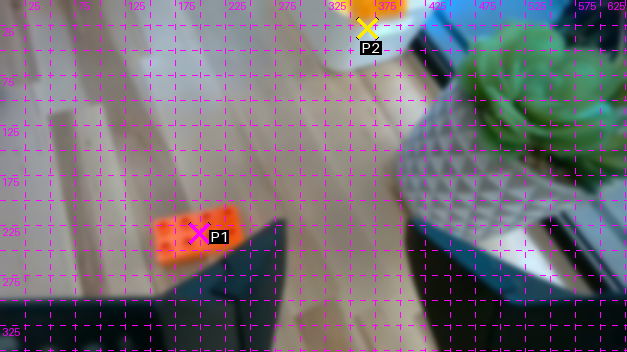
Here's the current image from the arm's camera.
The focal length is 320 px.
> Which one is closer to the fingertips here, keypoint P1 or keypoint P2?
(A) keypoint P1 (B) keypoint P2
(A)
